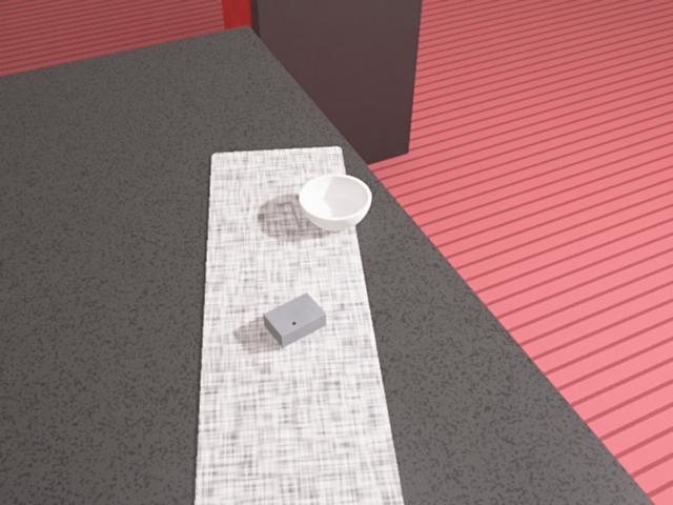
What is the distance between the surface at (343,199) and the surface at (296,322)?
28 centimetres

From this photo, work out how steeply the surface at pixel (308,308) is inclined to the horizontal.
0 deg

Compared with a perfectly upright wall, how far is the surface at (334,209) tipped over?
90 deg

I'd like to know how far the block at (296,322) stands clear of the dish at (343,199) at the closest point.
14 centimetres

